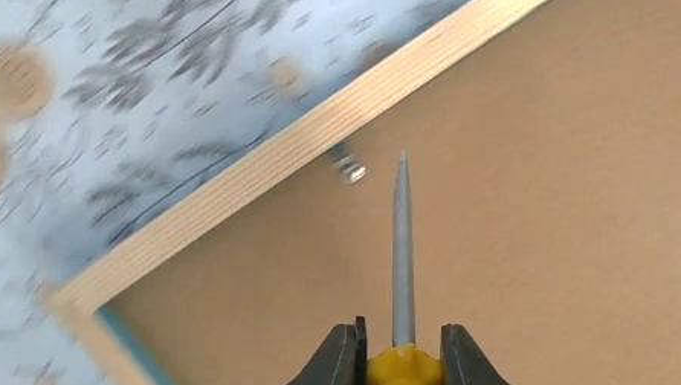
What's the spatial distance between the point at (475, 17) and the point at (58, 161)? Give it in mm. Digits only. 174
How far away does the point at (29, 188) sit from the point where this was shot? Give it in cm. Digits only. 28
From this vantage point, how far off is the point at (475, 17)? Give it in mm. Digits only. 234
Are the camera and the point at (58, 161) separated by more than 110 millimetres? Yes.
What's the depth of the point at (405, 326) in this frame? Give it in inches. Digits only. 6
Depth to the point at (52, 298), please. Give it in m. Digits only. 0.27
